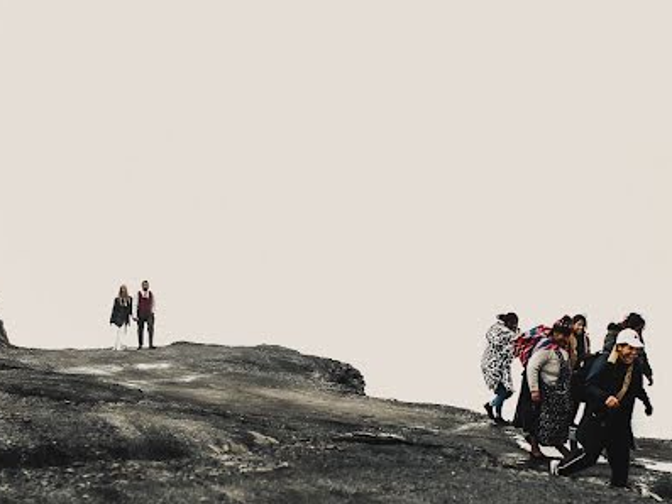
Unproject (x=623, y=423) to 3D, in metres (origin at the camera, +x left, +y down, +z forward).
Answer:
(-4.06, 2.42, 10.27)

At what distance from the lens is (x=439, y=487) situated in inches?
372

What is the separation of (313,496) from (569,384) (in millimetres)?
4649

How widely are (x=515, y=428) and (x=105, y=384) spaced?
8.14 m

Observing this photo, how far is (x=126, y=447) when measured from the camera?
34.2 feet

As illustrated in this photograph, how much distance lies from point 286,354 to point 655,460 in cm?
1420

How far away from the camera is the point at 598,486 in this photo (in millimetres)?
9796

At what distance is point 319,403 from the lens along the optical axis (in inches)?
680

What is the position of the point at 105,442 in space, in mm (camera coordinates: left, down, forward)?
(3009, 2573, 10498)

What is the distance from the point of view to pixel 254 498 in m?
8.52

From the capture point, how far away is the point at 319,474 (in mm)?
9907

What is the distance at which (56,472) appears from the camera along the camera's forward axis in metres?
9.24

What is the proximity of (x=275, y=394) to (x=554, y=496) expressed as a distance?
9625 mm

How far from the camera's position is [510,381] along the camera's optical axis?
54.0ft

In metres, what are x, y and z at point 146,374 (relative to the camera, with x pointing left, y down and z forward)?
(4.66, 3.17, 19.93)

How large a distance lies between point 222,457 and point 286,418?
3612 millimetres

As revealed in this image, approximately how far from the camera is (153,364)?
72.5 ft

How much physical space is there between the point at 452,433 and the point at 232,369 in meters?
8.91
